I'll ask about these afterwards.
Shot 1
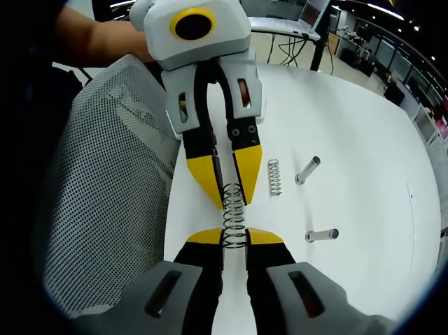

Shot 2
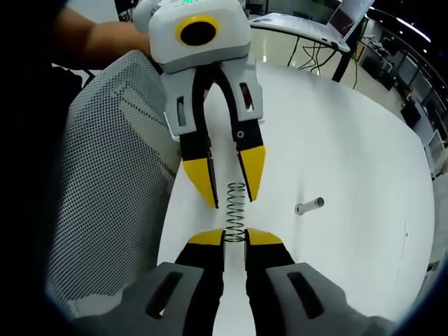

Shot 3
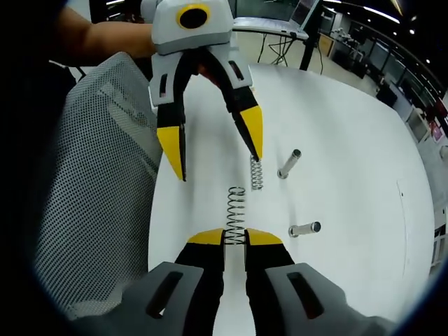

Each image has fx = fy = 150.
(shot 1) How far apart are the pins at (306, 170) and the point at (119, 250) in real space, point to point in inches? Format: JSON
{"estimate_in": 10.4}
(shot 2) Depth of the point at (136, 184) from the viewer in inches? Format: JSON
{"estimate_in": 7.0}
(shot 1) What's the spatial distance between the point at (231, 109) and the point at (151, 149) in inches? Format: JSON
{"estimate_in": 6.2}
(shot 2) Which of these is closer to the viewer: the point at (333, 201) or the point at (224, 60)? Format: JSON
{"estimate": "point at (224, 60)"}
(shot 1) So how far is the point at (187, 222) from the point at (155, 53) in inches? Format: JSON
{"estimate_in": 7.5}
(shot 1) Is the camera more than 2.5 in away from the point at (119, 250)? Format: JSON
{"estimate": true}
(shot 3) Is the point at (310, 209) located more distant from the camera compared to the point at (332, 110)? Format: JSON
{"estimate": false}
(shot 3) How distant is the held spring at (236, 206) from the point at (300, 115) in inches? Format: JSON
{"estimate_in": 9.3}
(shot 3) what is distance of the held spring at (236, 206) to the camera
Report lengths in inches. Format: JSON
{"estimate_in": 7.5}
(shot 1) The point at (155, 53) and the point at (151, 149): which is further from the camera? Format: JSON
{"estimate": "point at (151, 149)"}
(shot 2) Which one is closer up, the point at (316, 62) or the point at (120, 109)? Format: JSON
{"estimate": "point at (120, 109)"}
